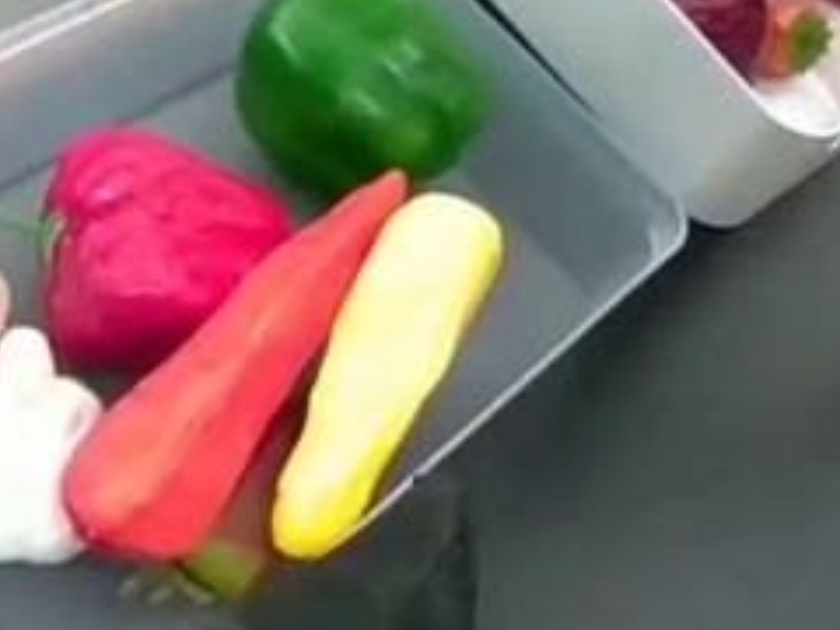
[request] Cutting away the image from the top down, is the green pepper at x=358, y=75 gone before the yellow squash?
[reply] Yes.
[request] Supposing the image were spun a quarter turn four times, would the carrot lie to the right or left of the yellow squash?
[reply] Left.
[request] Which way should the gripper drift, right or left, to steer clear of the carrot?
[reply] Right.
